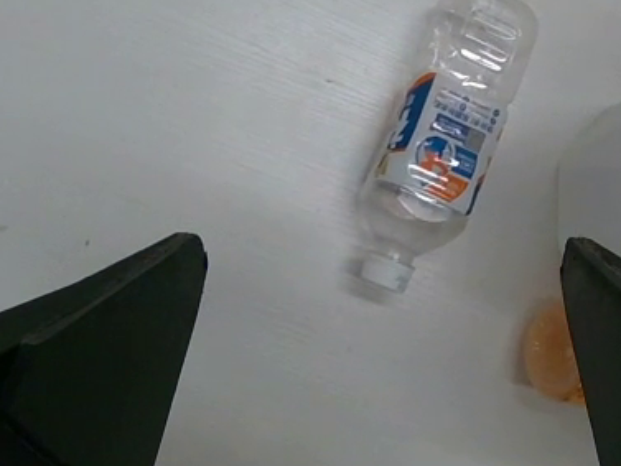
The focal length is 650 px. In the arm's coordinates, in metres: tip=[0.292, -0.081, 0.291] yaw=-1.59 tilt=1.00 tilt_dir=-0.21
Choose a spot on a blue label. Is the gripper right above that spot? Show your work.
Blue label: pixel (440, 129)
Going straight down, the gripper lands at: (277, 240)
Offset right in the picture ≈ 0.089 m
Offset up in the picture ≈ 0.067 m
Picture right, in the arm's axes = (cos(yaw), sin(yaw)) = (cos(-1.59), sin(-1.59)) = (-0.019, -1.000)
Picture up, in the arm's axes = (-sin(yaw), cos(yaw)) = (1.000, -0.019)
Move = offset right × picture right + offset up × picture up = 0.089 × (-0.019, -1.000) + 0.067 × (1.000, -0.019) = (0.065, -0.090) m
Goal = tip + move = (0.292, -0.081) + (0.065, -0.090) = (0.357, -0.171) m
Length of the move = √(0.065² + (-0.090)²) = 0.111 m
Lined up (within 0.02 m)? 0.111 ≥ 0.02, so no
